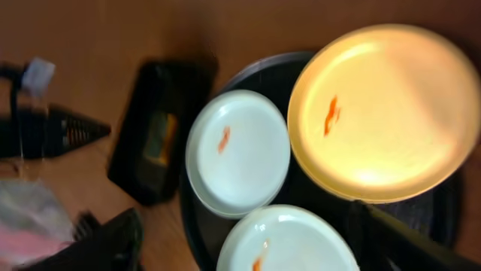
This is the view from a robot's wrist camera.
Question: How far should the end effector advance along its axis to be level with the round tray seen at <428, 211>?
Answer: 12.0 centimeters

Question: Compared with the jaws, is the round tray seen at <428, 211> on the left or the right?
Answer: right

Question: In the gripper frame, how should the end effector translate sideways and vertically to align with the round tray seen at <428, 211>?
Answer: 19.3 centimeters right and 10.2 centimeters down

